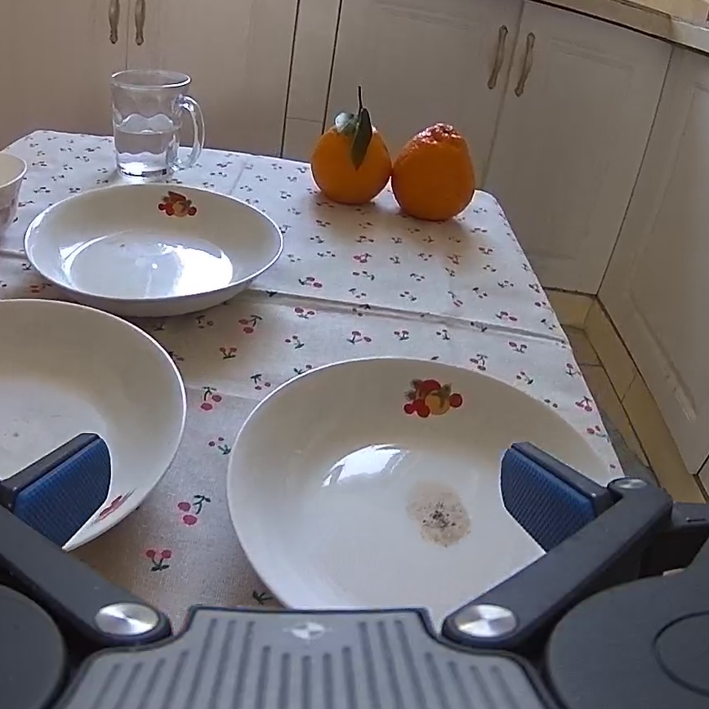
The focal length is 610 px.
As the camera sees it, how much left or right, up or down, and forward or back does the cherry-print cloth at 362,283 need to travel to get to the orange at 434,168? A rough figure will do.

8 cm right / 11 cm up / 9 cm forward

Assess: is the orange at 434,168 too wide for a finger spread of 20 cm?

no

